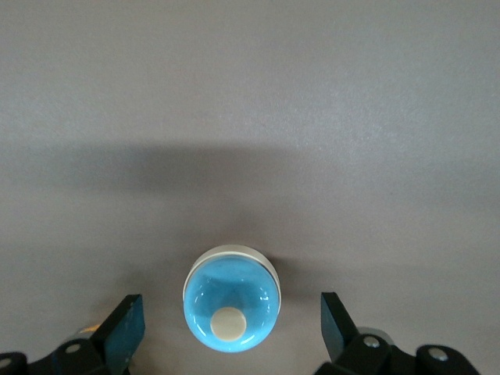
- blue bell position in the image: column 233, row 299
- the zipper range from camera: not in this picture
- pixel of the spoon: not in frame
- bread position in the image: bread not visible
